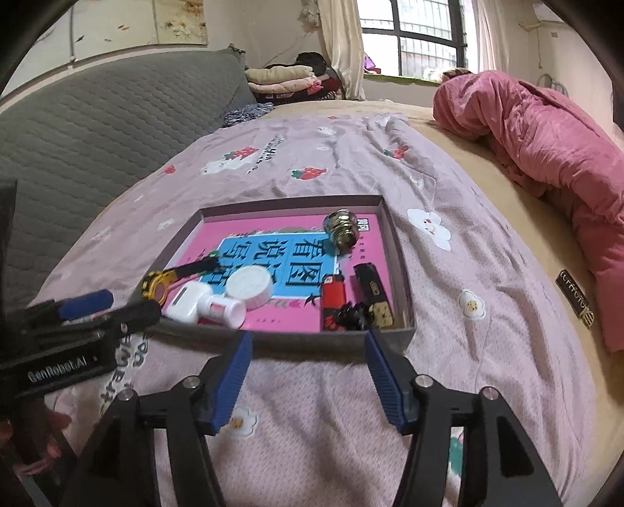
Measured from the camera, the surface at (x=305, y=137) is 63.2 cm away.
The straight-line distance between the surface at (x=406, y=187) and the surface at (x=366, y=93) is 248.9 cm.
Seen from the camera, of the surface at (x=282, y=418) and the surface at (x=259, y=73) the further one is the surface at (x=259, y=73).
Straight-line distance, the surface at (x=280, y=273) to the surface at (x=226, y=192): 27.8 cm.
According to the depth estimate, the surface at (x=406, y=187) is 40.5 cm from the camera.
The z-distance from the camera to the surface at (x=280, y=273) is 27.2 cm.
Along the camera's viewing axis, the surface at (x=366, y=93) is 204.0 cm out.
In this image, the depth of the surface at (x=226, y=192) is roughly 45.0 cm.
